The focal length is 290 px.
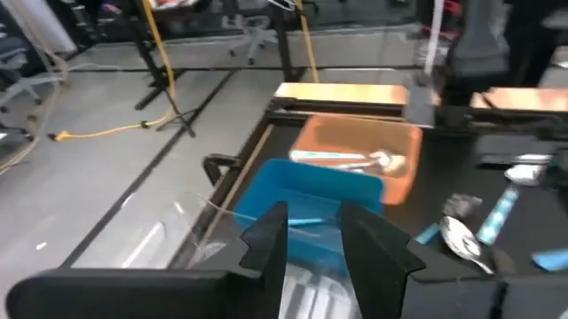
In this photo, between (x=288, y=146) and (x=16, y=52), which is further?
(x=16, y=52)

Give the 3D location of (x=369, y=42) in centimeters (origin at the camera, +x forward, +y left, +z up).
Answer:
(264.7, -77.0, 111.5)

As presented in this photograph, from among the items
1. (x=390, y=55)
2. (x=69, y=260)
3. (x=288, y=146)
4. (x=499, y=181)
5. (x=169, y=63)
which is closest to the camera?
(x=499, y=181)

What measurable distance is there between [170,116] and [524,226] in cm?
242.2

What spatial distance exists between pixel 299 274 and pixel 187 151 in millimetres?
1784

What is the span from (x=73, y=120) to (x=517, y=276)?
10.898 feet

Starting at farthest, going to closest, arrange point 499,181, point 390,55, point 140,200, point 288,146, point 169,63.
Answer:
1. point 169,63
2. point 390,55
3. point 140,200
4. point 288,146
5. point 499,181

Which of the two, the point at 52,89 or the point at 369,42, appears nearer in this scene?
the point at 369,42

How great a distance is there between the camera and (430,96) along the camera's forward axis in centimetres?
57.5

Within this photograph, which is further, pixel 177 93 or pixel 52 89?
pixel 52 89

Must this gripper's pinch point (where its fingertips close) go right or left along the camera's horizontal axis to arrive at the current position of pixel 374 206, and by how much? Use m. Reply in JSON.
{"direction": "right", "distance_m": 0.119}

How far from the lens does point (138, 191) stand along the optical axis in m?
1.80

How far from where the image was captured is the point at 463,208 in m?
0.40

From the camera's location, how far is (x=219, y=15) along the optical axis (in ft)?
5.98

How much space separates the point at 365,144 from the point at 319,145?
82 millimetres

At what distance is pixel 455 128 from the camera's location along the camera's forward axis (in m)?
0.51

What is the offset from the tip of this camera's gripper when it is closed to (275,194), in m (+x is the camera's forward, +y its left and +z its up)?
(0.368, 0.028, -0.034)

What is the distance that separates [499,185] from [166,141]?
211.1 centimetres

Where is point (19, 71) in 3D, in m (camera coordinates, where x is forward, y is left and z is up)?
(3.110, 2.922, 0.996)

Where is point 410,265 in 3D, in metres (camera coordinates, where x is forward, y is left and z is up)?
(0.061, -0.026, -0.022)

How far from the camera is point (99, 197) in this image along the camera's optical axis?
71.48 inches

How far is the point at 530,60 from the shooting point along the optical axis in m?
0.76

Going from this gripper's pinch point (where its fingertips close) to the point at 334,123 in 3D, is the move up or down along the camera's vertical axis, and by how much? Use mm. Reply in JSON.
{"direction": "up", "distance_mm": 88}

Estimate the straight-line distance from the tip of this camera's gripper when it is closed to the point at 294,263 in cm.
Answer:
30.9

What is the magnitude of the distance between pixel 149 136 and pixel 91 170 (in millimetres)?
461

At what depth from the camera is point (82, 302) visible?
1.42 inches

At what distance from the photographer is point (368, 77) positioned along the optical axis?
7.259 ft
